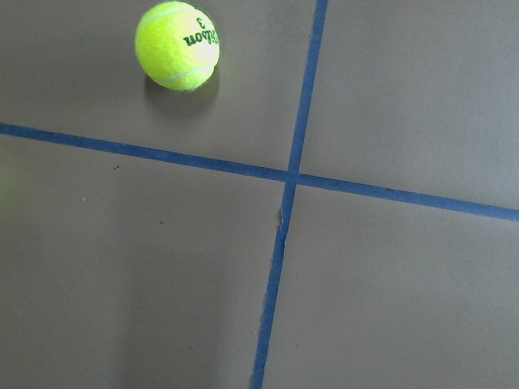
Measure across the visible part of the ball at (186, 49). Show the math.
Physical span ≈ 6.5 cm
Opposite edges: (138, 26), (215, 64)
Apparent span = √((215 - 138)² + (64 - 26)²) = 86 px
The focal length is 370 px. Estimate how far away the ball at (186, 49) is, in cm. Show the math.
Depth = focal length · physical span / apparent span = 370 · 6.5 / 86 = 28.0 cm
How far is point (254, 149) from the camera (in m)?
0.343
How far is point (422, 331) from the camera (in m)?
0.335
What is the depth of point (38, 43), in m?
0.351
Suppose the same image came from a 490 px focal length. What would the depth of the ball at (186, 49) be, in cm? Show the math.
Depth = focal length · physical span / apparent span = 490 · 6.5 / 86 = 37.0 cm
